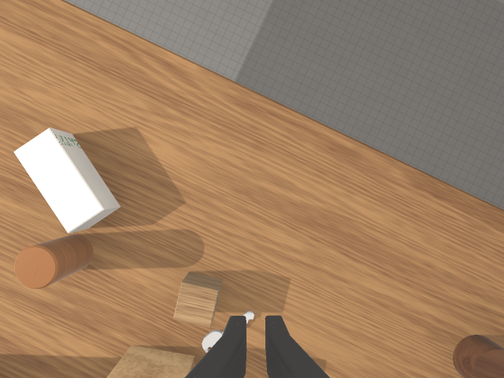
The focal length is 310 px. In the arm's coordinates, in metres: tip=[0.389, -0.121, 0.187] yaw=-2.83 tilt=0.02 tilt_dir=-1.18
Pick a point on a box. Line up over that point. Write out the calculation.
Box: pixel (67, 179)
Where the gripper would land: (255, 273)
Gap right in the picture ≈ -0.137 m
Gap up in the picture ≈ 0.078 m
Picture right, in the arm's axes = (cos(yaw), sin(yaw)) = (cos(-2.83), sin(-2.83)) = (-0.952, -0.307)
Picture up, in the arm's axes = (-sin(yaw), cos(yaw)) = (0.307, -0.952)
Move = gap right × picture right + gap up × picture up = -0.137 × (-0.952, -0.307) + 0.078 × (0.307, -0.952) = (0.154, -0.032) m
Goal = tip + move = (0.389, -0.121) + (0.154, -0.032) = (0.543, -0.153) m
Length of the move = √(0.154² + (-0.032)²) = 0.157 m
Already lined up (within 0.02 m)? 0.157 ≥ 0.02, so no
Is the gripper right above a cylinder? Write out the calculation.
Cylinder: pixel (53, 261)
Where the gripper would land: (255, 273)
Gap right in the picture ≈ -0.135 m
Gap up in the picture ≈ 0.024 m
Picture right, in the arm's axes = (cos(yaw), sin(yaw)) = (cos(-2.83), sin(-2.83)) = (-0.952, -0.307)
Picture up, in the arm's axes = (-sin(yaw), cos(yaw)) = (0.307, -0.952)
Move = gap right × picture right + gap up × picture up = -0.135 × (-0.952, -0.307) + 0.024 × (0.307, -0.952) = (0.136, 0.019) m
Goal = tip + move = (0.389, -0.121) + (0.136, 0.019) = (0.525, -0.102) m
Length of the move = √(0.136² + 0.019²) = 0.137 m
Lined up (within 0.02 m)? 0.137 ≥ 0.02, so no
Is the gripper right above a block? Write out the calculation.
Block: pixel (198, 299)
Where the gripper would land: (255, 273)
Gap right in the picture ≈ -0.042 m
Gap up in the picture ≈ -0.011 m
Picture right, in the arm's axes = (cos(yaw), sin(yaw)) = (cos(-2.83), sin(-2.83)) = (-0.952, -0.307)
Picture up, in the arm's axes = (-sin(yaw), cos(yaw)) = (0.307, -0.952)
Move = gap right × picture right + gap up × picture up = -0.042 × (-0.952, -0.307) + (-0.011) × (0.307, -0.952) = (0.037, 0.023) m
Goal = tip + move = (0.389, -0.121) + (0.037, 0.023) = (0.426, -0.098) m
Length of the move = √(0.037² + 0.023²) = 0.044 m
Lined up (within 0.02 m)? 0.044 ≥ 0.02, so no
